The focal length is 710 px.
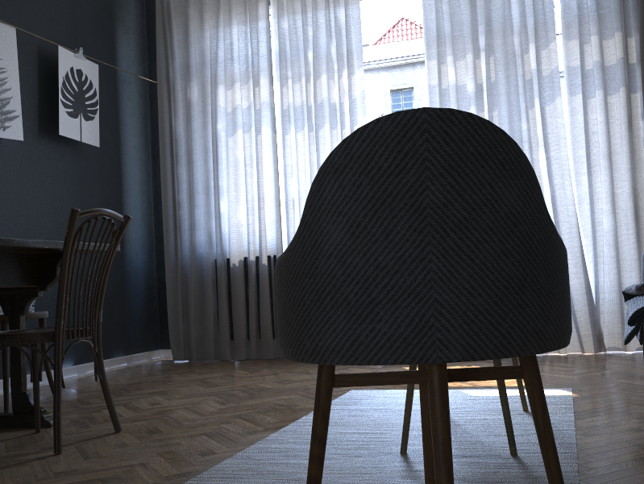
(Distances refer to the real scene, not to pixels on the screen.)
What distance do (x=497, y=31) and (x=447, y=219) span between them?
3.75 metres

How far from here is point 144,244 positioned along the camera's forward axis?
550 centimetres

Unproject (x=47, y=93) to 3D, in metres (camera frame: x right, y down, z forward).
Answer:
(-1.73, -0.94, 4.58)

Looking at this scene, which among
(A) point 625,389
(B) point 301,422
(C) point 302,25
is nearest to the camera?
(B) point 301,422

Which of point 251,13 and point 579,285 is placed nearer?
point 579,285

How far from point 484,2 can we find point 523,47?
427 mm

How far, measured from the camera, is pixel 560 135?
449 cm

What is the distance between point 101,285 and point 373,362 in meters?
1.61

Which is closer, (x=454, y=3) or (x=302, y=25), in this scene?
(x=454, y=3)

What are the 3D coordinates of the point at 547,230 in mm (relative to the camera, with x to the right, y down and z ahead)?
(439, -23, 1377)

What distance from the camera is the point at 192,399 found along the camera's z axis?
3.40m

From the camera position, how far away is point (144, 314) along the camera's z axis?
17.8 feet

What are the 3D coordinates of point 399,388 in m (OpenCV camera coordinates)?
(0.37, 0.70, 3.38)

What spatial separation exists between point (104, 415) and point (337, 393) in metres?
1.04

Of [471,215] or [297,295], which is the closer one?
[471,215]

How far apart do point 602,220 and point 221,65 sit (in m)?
2.91

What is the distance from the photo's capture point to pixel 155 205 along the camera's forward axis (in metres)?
5.63

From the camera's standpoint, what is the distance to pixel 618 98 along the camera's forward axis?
4380mm

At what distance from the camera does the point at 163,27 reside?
5.46 metres

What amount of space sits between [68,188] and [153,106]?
126 cm

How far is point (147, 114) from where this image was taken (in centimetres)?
566

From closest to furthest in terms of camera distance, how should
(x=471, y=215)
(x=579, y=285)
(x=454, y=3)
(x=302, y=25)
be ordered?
1. (x=471, y=215)
2. (x=579, y=285)
3. (x=454, y=3)
4. (x=302, y=25)

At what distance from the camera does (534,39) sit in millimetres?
4549
